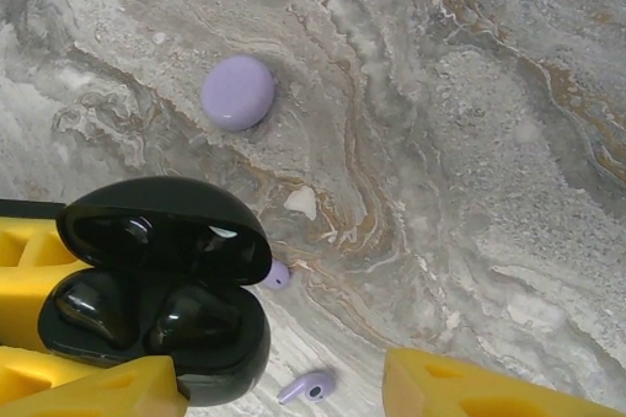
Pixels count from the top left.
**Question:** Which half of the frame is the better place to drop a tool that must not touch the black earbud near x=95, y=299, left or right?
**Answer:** right

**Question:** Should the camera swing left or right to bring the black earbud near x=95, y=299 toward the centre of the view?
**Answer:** left

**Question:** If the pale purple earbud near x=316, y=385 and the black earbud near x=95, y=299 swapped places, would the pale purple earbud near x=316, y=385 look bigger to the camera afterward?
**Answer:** yes

